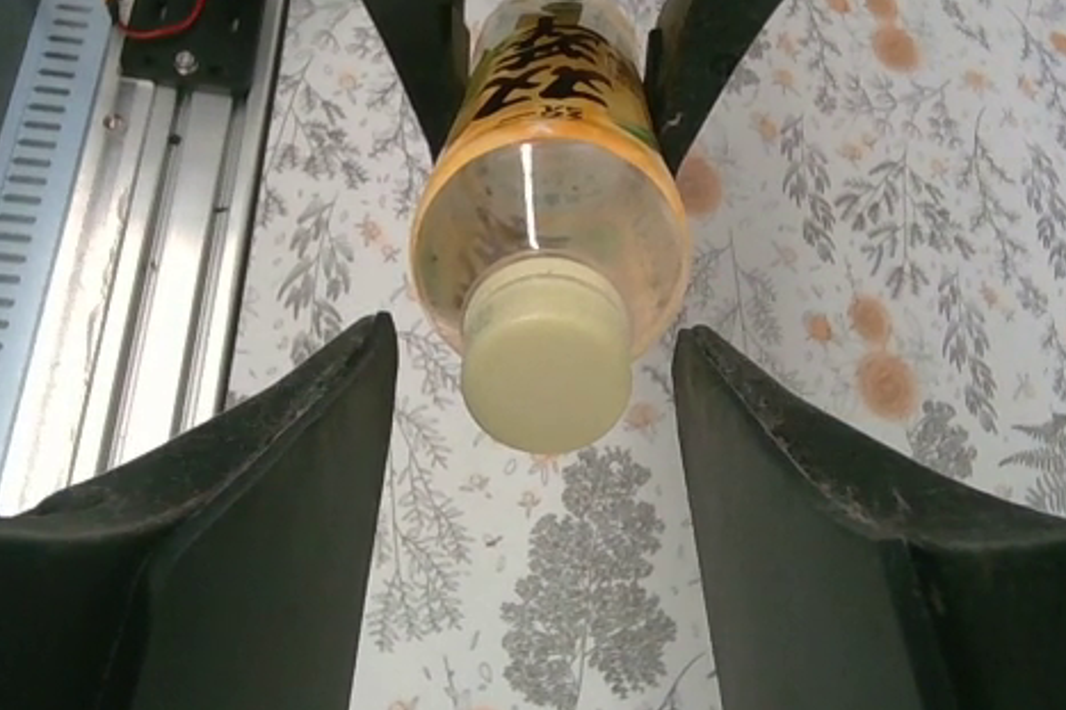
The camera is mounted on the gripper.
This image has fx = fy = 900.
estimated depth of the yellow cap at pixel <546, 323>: 0.15 m
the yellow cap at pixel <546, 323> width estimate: 0.03 m
